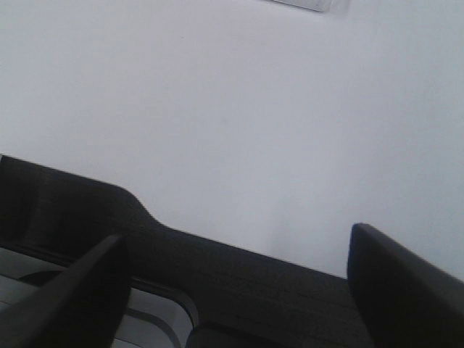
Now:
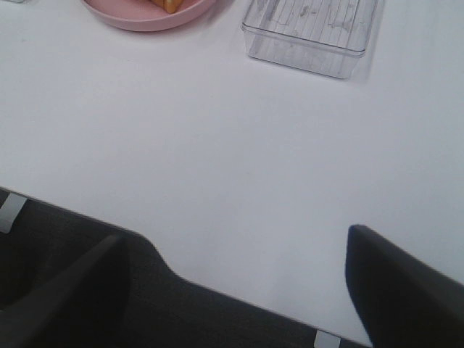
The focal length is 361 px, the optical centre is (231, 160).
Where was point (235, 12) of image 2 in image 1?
out of view
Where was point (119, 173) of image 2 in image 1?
[90, 125]
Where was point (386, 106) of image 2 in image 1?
[366, 39]
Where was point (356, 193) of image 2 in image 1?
[330, 135]
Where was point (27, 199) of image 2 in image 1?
[3, 156]
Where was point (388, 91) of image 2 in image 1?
[369, 22]
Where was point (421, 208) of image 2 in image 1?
[393, 148]
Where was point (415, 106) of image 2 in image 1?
[395, 38]
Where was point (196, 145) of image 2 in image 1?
[168, 91]
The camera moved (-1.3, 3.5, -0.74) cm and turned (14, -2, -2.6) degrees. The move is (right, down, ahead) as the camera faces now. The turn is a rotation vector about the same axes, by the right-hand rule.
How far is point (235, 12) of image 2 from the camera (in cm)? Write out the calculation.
Same point in image 1: out of view, so can't triangulate
Estimated depth ~ 46.0 cm
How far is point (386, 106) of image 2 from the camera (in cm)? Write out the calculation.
Same point in image 1: (366, 39)
Lens distortion: small
Corrected for the turn = (366, 39) rotated by (-14, 2, 2.6) degrees = (377, 137)
Shift in y = 137 - 106 = 31 px
Pixels from centre = 137 - 160 = -23 px
Depth = (focal length * move down - pixels from centre * move ahead) / shift = (361 * 3.5 - (-23) * (-0.74)) / 31 = (1263.5 - 17.02) / 31 = 1246.48 / 31 = 40.2 cm
